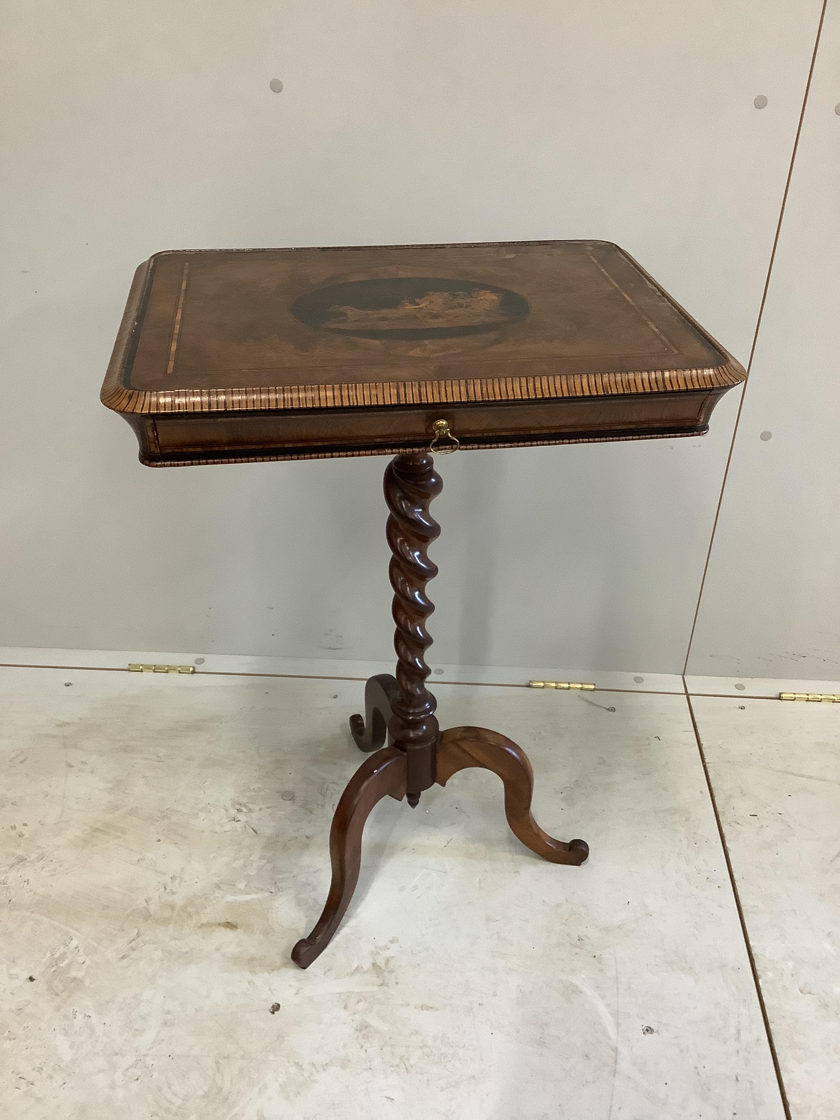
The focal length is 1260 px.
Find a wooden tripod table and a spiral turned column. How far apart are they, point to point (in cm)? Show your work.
Wooden tripod table: at (404, 403), depth ≈ 103.2 cm
Spiral turned column: at (411, 610), depth ≈ 131.2 cm
Offset in the image plane ≈ 18.1 cm
Depth offset = 131.2 - 103.2 = 28.0 cm
Straight-line distance = √(offset in the image plane² + depth offset²) = √(18.1² + 28.0²) = 33.3 cm
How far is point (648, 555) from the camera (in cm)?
165.1
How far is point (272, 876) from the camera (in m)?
1.43
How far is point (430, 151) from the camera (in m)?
1.41
